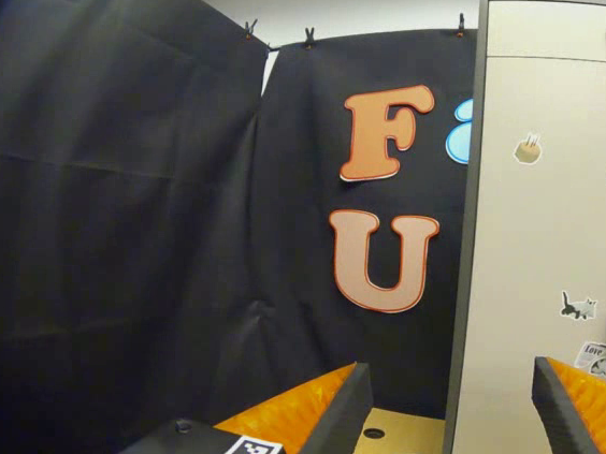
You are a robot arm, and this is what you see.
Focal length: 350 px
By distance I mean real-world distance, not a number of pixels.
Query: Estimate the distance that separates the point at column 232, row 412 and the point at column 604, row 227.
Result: 118.1 centimeters
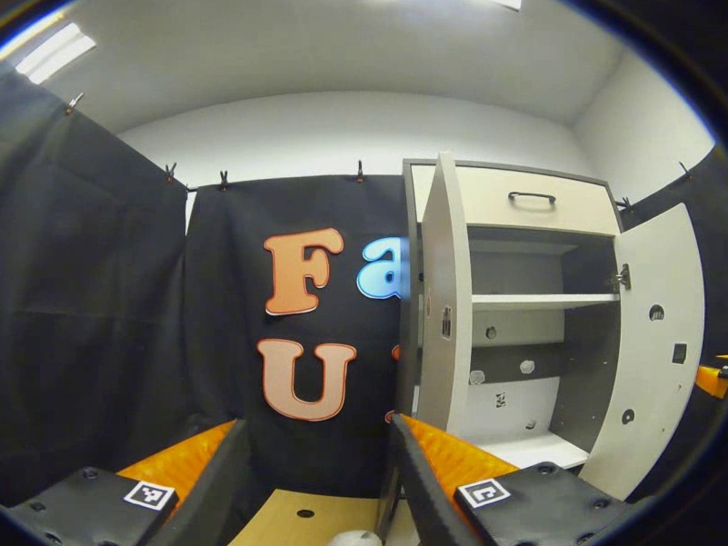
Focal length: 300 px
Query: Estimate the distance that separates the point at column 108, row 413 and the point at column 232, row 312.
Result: 58.2 centimeters
